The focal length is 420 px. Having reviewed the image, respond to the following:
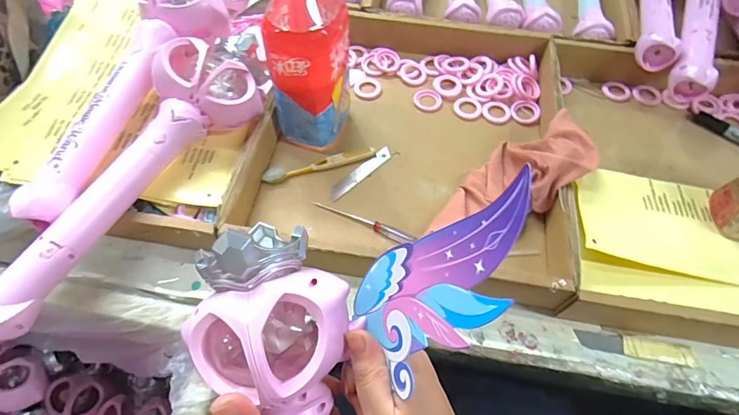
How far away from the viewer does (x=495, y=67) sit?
0.593 meters

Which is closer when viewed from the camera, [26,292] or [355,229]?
[26,292]

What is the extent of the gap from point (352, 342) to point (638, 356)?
0.317 meters

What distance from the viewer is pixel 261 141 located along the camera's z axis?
48.2cm

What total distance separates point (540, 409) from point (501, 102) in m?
0.382

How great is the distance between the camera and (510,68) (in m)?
0.586

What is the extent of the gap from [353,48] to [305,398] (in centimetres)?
50.2

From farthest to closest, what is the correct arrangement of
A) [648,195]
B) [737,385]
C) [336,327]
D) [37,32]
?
[37,32] → [648,195] → [737,385] → [336,327]

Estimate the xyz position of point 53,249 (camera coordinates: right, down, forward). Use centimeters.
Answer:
(-26.9, 3.5, 35.9)

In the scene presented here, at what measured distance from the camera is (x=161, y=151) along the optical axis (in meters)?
0.422

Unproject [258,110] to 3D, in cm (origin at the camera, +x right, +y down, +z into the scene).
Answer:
(-12.7, -11.1, 48.1)

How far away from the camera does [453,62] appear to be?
0.605 meters

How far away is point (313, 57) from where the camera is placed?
41.1 cm

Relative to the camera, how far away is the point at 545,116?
0.548 meters

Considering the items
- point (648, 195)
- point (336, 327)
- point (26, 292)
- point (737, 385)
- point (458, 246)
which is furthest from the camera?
point (648, 195)

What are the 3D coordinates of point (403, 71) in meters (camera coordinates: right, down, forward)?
(0.048, -0.190, 0.591)

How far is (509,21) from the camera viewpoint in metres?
0.604

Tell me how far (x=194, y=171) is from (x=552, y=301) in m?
0.395

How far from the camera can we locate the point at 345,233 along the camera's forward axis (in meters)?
0.464

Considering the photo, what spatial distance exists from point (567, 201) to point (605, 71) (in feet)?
0.904

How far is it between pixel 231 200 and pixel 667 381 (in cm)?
45.8

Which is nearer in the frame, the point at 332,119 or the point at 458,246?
the point at 458,246

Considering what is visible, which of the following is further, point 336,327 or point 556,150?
point 556,150
